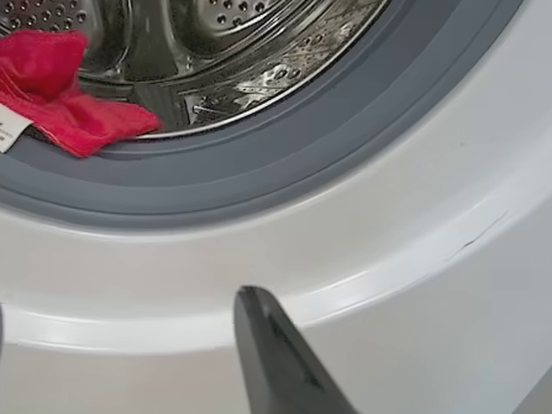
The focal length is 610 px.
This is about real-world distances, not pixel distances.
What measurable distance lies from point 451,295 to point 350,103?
0.128 m

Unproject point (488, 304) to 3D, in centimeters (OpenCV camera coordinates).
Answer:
(11.6, 5.5, 37.3)

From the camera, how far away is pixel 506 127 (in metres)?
0.314

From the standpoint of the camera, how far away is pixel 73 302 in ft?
1.058

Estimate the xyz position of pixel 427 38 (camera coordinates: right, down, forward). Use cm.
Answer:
(6.4, -7.3, 28.1)

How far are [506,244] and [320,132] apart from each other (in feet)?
0.384

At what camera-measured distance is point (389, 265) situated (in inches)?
13.60

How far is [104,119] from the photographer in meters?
0.326

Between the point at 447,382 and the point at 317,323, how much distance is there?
11.6cm

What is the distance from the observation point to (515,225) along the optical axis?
33.5 centimetres

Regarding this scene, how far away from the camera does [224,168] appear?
306 mm

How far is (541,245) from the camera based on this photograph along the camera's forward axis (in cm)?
34.8

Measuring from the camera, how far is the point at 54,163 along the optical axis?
0.288 metres

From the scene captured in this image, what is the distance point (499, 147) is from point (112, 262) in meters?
0.199

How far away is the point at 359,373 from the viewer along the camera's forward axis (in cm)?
39.1

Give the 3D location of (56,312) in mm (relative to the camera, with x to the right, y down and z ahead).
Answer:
(-121, 59, 322)

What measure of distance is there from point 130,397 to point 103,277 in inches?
3.56

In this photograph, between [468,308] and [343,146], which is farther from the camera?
[468,308]

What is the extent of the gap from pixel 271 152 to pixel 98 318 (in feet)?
0.438
